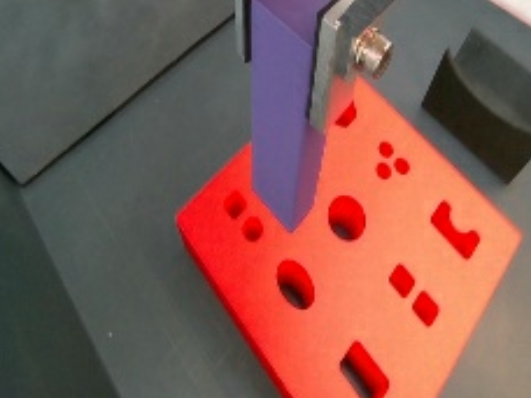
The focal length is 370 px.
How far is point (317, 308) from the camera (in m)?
0.302
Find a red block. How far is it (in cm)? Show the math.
Pixel: (359, 315)
Edges: (261, 360), (453, 167)
Span in the image = √((453 - 261)² + (360 - 167)²) = 272 px
Actual span ≈ 23.2 cm
Depth = focal length · actual span / span in the image = 370 · 23.2 / 272 = 31.6 cm
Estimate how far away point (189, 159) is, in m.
0.415
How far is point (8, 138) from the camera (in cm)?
37.8
